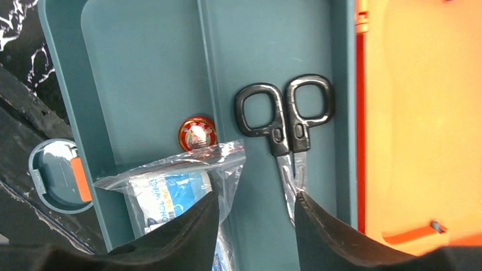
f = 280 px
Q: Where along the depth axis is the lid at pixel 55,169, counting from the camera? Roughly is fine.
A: about 17 cm
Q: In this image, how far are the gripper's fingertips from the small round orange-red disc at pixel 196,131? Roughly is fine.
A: about 6 cm
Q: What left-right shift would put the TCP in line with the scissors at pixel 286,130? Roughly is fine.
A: right: 2 cm
